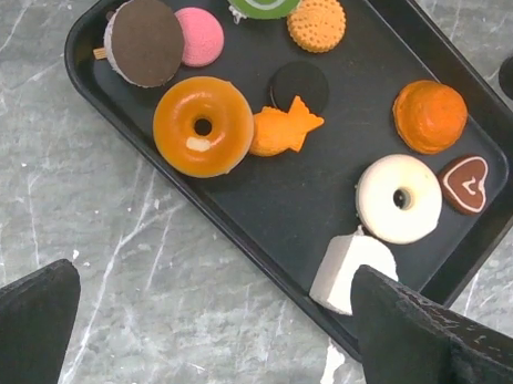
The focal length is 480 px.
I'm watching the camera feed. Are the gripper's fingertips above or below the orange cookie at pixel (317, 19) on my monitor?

below

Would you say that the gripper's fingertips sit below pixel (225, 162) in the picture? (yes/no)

yes

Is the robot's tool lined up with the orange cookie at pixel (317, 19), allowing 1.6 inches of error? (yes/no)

no

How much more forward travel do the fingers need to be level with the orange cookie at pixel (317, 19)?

approx. 11 inches

